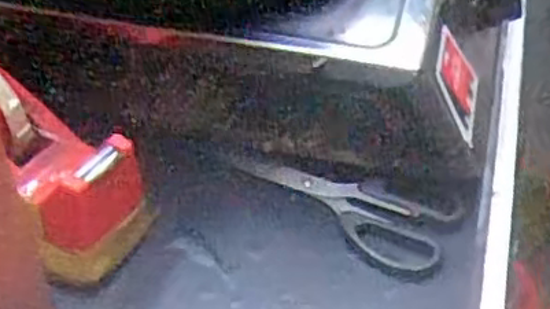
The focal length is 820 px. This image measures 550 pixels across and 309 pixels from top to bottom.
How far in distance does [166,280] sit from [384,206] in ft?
0.51

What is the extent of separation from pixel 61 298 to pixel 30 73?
0.18 meters

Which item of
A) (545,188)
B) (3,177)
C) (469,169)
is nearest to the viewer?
(3,177)

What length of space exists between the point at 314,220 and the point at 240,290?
0.244 feet

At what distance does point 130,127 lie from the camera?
0.61 metres

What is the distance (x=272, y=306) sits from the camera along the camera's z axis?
52.2 cm

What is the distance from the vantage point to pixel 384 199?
57.0 cm

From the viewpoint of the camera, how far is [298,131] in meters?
0.56

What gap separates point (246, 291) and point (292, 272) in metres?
0.03

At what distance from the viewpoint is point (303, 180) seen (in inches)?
23.04

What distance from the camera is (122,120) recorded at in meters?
0.61

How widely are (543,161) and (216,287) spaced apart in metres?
1.02

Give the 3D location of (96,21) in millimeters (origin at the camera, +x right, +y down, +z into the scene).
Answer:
(-119, -89, 549)

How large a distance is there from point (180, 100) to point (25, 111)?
0.358 ft

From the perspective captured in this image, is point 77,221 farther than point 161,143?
No

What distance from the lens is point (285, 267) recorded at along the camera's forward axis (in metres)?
0.54

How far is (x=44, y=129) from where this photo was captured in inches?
20.38

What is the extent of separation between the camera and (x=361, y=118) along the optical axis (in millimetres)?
539

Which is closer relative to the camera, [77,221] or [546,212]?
[77,221]

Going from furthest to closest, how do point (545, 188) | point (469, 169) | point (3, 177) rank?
point (545, 188), point (469, 169), point (3, 177)

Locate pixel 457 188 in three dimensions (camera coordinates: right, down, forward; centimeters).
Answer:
(12.6, 2.4, 56.1)

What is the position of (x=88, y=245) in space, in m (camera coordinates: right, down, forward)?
(-0.117, 0.057, 0.520)

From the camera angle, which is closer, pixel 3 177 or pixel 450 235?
pixel 3 177
